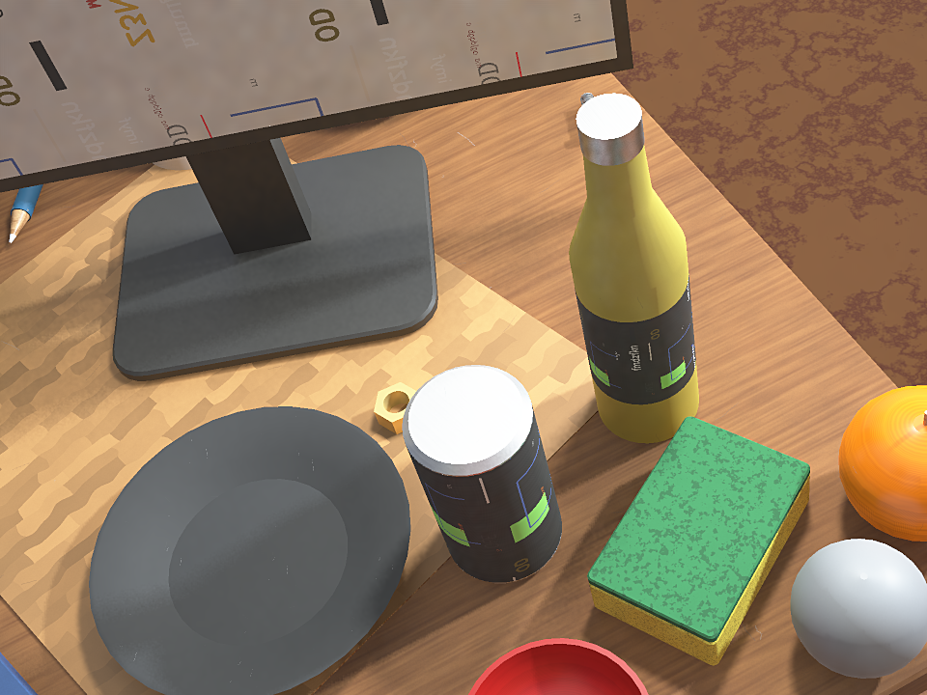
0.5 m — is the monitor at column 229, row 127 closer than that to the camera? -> No
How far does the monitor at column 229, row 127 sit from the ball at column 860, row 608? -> About 0.456 m
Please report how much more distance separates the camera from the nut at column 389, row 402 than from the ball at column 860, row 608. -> About 0.194 m
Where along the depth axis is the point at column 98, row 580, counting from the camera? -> About 0.762 m
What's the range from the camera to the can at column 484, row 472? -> About 0.642 m
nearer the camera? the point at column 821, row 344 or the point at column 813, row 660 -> The point at column 813, row 660
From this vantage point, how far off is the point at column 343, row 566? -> About 0.756 m
